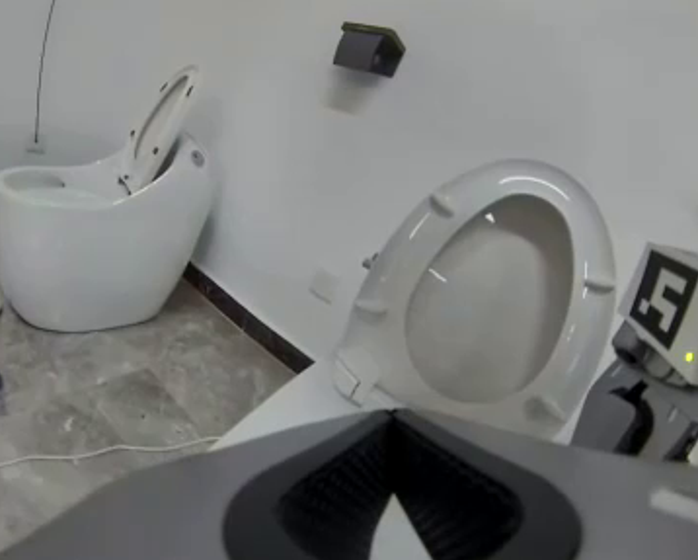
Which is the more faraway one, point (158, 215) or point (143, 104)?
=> point (143, 104)
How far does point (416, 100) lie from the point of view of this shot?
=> roughly 722 mm
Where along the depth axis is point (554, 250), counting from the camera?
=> roughly 373 mm
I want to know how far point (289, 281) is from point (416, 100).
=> roughly 691 mm
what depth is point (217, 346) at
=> roughly 989 mm
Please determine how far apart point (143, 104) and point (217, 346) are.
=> roughly 1176 mm
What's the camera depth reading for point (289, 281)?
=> roughly 994 mm
